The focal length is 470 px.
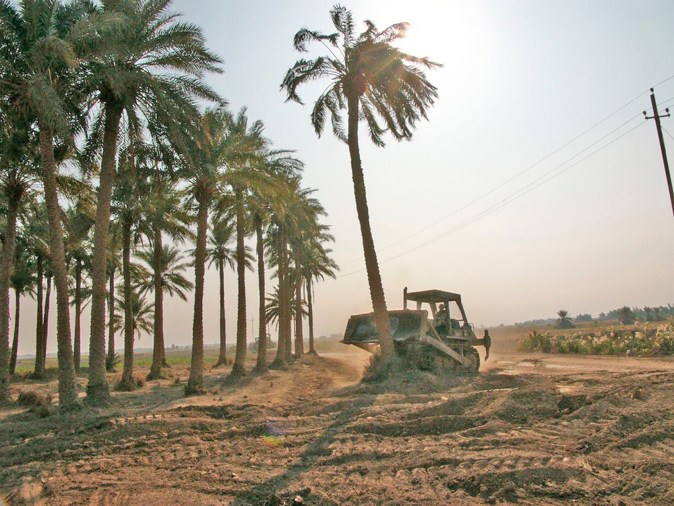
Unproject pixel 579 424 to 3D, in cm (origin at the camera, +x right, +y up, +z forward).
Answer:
(408, -288, 794)

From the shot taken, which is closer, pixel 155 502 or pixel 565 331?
pixel 155 502

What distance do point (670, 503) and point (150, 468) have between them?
653 centimetres

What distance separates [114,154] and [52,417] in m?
7.98

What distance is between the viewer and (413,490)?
5.52 m

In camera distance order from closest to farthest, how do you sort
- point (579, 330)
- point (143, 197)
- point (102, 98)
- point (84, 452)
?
1. point (84, 452)
2. point (102, 98)
3. point (143, 197)
4. point (579, 330)

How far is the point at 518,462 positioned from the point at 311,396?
914 cm

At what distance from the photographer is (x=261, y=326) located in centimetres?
2812

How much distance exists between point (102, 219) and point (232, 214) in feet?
37.7

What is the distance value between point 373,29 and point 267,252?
77.6ft

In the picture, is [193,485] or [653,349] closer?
[193,485]

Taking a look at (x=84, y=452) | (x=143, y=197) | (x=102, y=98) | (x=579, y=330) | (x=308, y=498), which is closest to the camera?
(x=308, y=498)

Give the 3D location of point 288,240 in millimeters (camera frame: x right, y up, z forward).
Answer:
(-3784, 979, 37094)

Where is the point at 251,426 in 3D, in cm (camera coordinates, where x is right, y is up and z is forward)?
(-169, -339, 927)

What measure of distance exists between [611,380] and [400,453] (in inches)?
365

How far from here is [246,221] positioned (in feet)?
83.2

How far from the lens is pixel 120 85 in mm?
13828

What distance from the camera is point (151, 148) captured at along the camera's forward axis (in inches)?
683

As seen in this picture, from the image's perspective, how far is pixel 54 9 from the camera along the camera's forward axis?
1300 centimetres

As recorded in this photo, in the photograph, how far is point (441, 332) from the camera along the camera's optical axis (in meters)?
19.3

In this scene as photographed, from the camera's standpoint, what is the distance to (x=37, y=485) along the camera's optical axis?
6305 mm

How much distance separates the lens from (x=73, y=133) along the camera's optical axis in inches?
608

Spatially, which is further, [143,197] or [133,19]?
[143,197]
